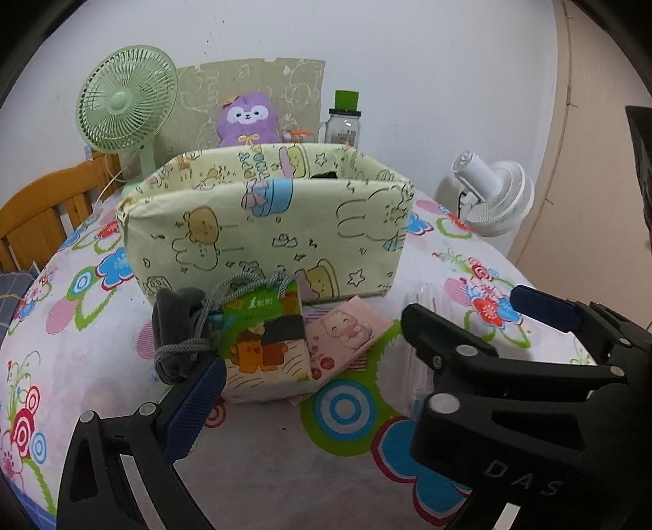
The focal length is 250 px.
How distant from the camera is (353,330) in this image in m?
0.171

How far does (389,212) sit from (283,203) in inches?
2.73

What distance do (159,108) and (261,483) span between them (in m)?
0.534

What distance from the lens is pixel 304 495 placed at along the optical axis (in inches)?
3.73

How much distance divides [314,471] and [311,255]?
0.435 ft

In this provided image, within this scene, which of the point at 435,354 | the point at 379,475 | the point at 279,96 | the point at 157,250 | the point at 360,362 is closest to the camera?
the point at 435,354

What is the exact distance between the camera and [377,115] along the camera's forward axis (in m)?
0.586

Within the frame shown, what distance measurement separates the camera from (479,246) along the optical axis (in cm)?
31.0

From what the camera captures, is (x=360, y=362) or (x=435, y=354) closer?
(x=435, y=354)

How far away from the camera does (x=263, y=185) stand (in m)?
0.127

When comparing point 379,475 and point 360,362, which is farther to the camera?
point 360,362

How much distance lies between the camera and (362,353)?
165mm

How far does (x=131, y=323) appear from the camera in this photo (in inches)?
6.46

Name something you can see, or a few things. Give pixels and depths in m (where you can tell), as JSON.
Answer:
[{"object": "flowered tablecloth", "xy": [82, 326]}, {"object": "printed fabric box", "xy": [265, 228], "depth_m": 0.143}, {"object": "pink tissue pack", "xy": [346, 330], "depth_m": 0.171}, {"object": "cord", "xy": [182, 346]}]

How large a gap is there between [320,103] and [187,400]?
27.30 inches

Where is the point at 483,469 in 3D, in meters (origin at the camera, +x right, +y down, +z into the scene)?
(0.037, 0.043, 0.038)

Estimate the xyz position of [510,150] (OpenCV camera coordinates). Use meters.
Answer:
(0.774, -0.570, 0.740)

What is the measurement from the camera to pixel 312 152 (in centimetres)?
25.4
